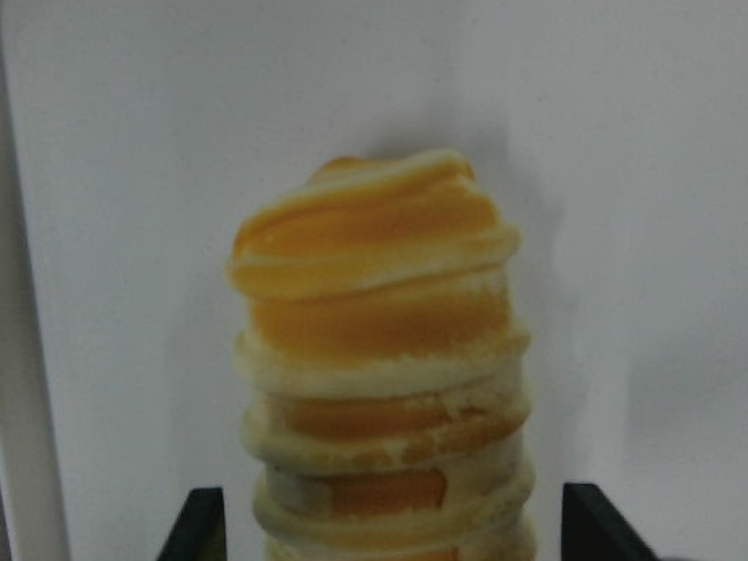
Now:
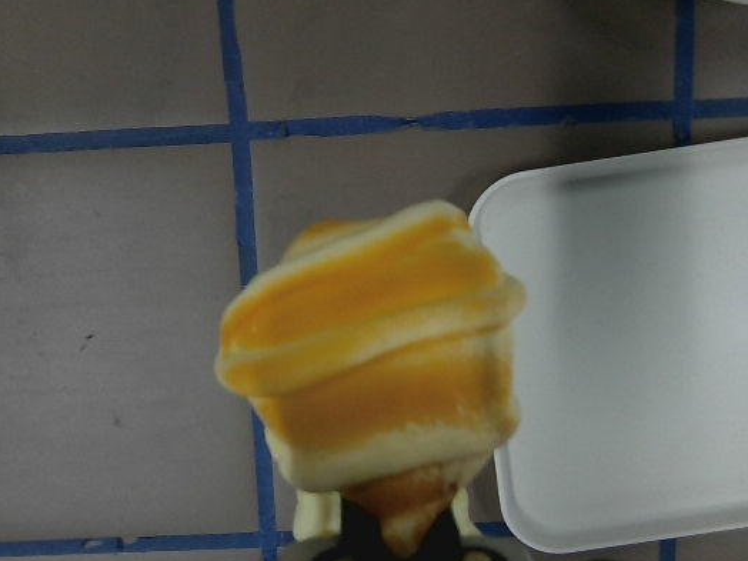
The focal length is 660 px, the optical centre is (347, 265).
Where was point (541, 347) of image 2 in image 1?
[132, 309]
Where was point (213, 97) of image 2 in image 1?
out of view
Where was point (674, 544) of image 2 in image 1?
out of view
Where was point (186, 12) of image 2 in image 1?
out of view
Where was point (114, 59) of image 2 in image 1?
out of view
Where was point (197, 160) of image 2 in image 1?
out of view
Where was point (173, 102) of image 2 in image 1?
out of view
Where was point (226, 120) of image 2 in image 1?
out of view
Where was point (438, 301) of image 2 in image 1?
moved
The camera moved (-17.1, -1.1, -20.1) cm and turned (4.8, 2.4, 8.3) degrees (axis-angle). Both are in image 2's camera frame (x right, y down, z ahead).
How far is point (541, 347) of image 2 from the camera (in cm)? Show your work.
In image 1: (132, 309)
Lens distortion: small
With the camera's turn undone = (132, 309) rotated by (-4.8, -2.4, -8.3) degrees = (111, 399)
Shift in x = 111 - 541 = -430 px
Pixels from centre = 111 - 347 = -236 px
Depth = (focal length * move right - pixels from centre * move ahead) / shift = (660 * (-17.1) - (-236) * (-20.1)) / (-430) = (-11286 - 4743.6) / (-430) = -16029.6 / (-430) = 37.3 cm
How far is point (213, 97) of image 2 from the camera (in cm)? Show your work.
In image 1: out of view, so can't triangulate
Estimated depth ≈ 35.3 cm
